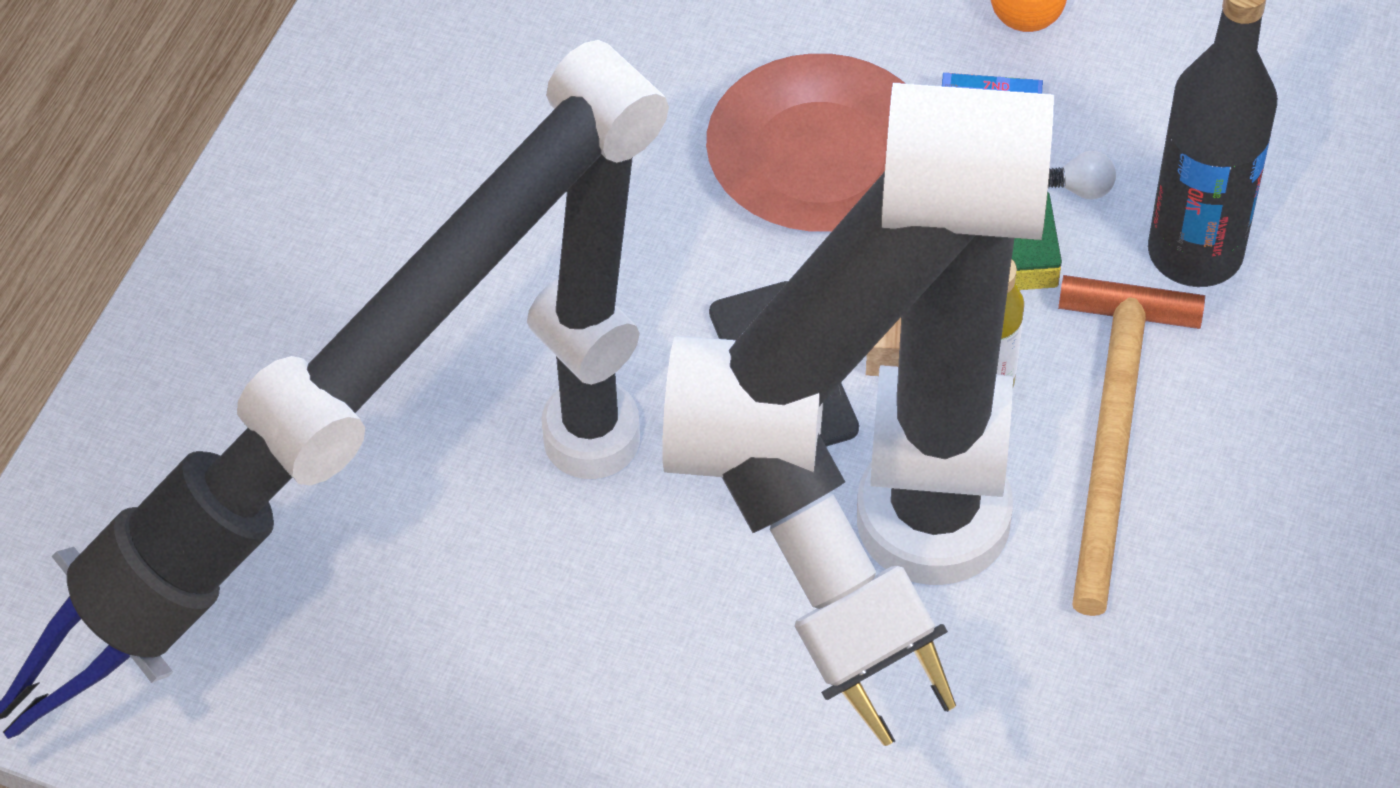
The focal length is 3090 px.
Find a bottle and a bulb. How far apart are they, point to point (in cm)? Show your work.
Bottle: pixel (1214, 154), depth ≈ 227.8 cm
Bulb: pixel (1085, 175), depth ≈ 243.5 cm
Gap in the image plane ≈ 7.6 cm
Depth gap = 243.5 - 227.8 = 15.7 cm
Distance = √(gap in the image plane² + depth gap²) = √(7.6² + 15.7²) = 17.4 cm
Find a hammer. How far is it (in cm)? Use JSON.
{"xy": [1116, 412], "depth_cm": 231.7}
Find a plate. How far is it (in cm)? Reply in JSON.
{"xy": [802, 138], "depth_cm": 249.7}
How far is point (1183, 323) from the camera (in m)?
2.377
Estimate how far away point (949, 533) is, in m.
2.248
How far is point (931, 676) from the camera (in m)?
1.930
